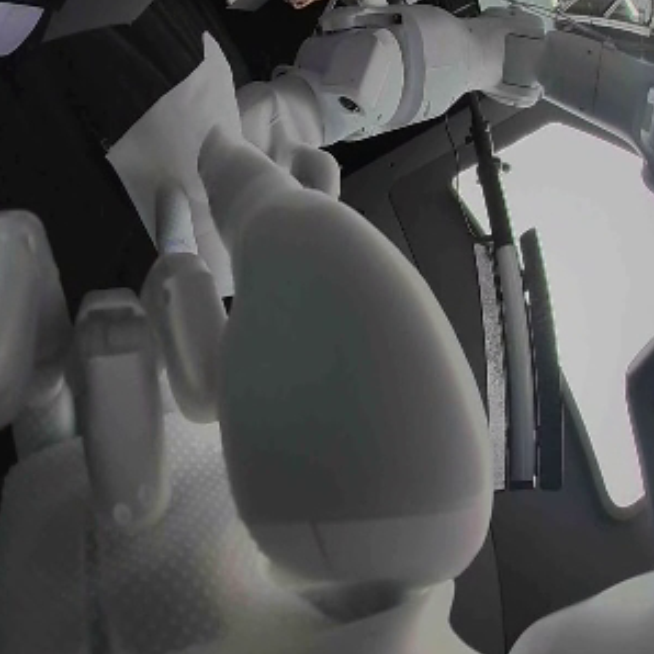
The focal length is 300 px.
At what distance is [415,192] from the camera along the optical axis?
223.0 cm

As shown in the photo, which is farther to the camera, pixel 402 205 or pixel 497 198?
pixel 402 205

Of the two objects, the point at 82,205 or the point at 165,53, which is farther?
the point at 165,53

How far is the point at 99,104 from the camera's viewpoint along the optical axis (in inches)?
21.57

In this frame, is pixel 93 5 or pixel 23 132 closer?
pixel 93 5

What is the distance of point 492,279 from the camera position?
532 mm

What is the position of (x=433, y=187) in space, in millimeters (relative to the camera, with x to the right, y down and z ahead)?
(856, -814, 2148)

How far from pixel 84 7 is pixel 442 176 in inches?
93.66

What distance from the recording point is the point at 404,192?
2.286 m

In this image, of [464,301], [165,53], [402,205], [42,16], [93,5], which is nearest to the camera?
[42,16]

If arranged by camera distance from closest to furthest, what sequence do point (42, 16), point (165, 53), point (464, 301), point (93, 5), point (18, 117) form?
1. point (42, 16)
2. point (93, 5)
3. point (18, 117)
4. point (165, 53)
5. point (464, 301)

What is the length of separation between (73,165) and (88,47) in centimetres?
40.0

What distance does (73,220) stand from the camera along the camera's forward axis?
0.451 meters

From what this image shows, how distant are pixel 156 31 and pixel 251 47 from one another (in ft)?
4.946

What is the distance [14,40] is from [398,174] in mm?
2638

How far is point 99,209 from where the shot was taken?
0.528m

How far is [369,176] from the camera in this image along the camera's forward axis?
2.644 metres

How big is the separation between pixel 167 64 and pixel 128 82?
0.377m

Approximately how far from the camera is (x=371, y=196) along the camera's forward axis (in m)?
2.473

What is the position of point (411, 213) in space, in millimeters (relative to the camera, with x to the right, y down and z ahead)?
(651, -645, 2130)

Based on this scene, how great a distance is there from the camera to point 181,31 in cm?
110.3

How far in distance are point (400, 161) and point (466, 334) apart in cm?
156.3

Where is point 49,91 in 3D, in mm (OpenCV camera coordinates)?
(-635, -436, 377)
